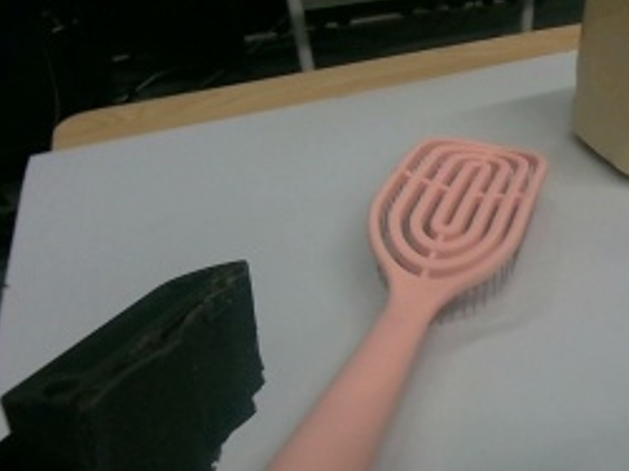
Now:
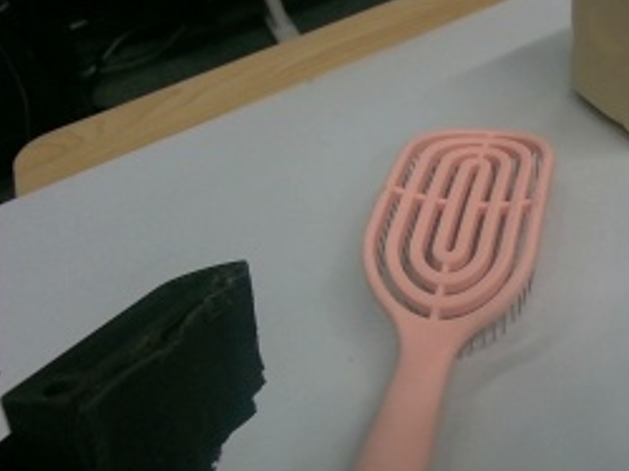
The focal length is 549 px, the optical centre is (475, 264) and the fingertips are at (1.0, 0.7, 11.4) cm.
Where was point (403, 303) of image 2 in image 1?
[398, 262]
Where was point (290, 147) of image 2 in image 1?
[312, 146]
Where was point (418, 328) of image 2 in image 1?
[408, 283]
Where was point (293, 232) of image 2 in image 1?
[303, 212]
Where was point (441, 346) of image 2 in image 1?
[427, 298]
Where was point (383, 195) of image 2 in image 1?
[392, 177]
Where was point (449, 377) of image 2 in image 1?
[429, 331]
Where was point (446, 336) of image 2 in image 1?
[432, 291]
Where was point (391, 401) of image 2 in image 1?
[374, 335]
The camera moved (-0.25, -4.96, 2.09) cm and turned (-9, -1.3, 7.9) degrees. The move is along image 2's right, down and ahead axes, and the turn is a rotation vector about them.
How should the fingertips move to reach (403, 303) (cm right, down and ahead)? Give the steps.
Match in image 1: (398, 262)
Lens distortion: small
With the camera's turn undone = (398, 262) rotated by (9, 1.3, -7.9) degrees = (404, 185)
Parallax in y = 185 - 303 = -118 px
Pixels from centre = 185 - 264 = -79 px
Depth = (focal length * move down - pixels from centre * move ahead) / parallax = (549 * (-4.96) - (-79) * 2.09) / (-118) = (-2723.04 - (-165.11)) / (-118) = -2557.93 / (-118) = 21.7 cm
Right of the camera = (x - centre x) * depth / focal length = (403 - 475) * 21.7 / 549 = -2.8 cm
Down from the camera = (y - centre y) * depth / focal length = (303 - 264) * 21.7 / 549 = 1.5 cm
From the fingertips = (right, down, depth) - fingertips = (-2.8, 1.5, 21.7) - (1.0, 0.7, 11.4) = (-3.8, 0.8, 10.3) cm
If I closed now, would that point be between the fingertips? no
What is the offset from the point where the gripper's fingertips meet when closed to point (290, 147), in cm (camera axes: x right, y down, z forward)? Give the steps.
Match in image 1: (312, 146)
Lens distortion: small
With the camera's turn undone = (312, 146) rotated by (9, 1.3, -7.9) degrees = (297, 77)
Parallax in y = 77 - 147 = -70 px
Pixels from centre = 77 - 264 = -187 px
Depth = (focal length * move down - pixels from centre * move ahead) / parallax = (549 * (-4.96) - (-187) * 2.09) / (-70) = (-2723.04 - (-390.83)) / (-70) = -2332.21 / (-70) = 33.3 cm
Right of the camera = (x - centre x) * depth / focal length = (290 - 475) * 33.3 / 549 = -11.2 cm
Down from the camera = (y - centre y) * depth / focal length = (147 - 264) * 33.3 / 549 = -7.1 cm
From the fingertips = (right, down, depth) - fingertips = (-11.2, -7.1, 33.3) - (1.0, 0.7, 11.4) = (-12.2, -7.8, 21.9) cm
If I closed now, would that point be between the fingertips? no
